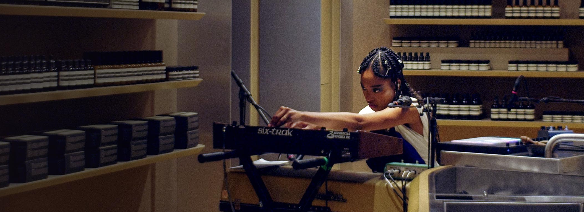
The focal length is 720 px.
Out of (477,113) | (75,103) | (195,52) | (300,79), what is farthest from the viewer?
(477,113)

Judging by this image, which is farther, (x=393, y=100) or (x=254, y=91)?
(x=254, y=91)

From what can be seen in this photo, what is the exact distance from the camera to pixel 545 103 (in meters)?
6.01

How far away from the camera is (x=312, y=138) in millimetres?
2692

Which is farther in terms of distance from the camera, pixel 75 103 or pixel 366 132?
pixel 75 103

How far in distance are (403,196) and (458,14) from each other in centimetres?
339

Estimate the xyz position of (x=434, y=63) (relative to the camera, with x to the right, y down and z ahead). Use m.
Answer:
(1.18, -0.35, 5.92)

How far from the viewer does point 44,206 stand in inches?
119

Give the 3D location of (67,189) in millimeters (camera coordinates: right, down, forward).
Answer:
(-974, 361, 3128)

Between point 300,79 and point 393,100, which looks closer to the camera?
point 393,100

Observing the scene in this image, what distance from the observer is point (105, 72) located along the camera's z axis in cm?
296

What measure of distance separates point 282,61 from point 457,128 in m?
2.00

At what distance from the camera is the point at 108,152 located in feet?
9.76

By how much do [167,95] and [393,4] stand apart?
8.92ft

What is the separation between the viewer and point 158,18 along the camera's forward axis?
3.17 metres

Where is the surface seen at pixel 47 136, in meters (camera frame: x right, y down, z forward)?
(-0.92, 0.11, 2.73)

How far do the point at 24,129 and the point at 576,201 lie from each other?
209cm

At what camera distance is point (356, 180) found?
2720 mm

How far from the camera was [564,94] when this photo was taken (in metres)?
5.93

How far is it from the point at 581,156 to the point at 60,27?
2320 mm

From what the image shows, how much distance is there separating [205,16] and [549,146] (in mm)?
1992

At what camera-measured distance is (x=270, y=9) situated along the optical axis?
4.39 metres

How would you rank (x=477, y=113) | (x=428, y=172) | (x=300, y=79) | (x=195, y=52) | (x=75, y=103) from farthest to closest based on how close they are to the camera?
(x=477, y=113)
(x=300, y=79)
(x=195, y=52)
(x=75, y=103)
(x=428, y=172)
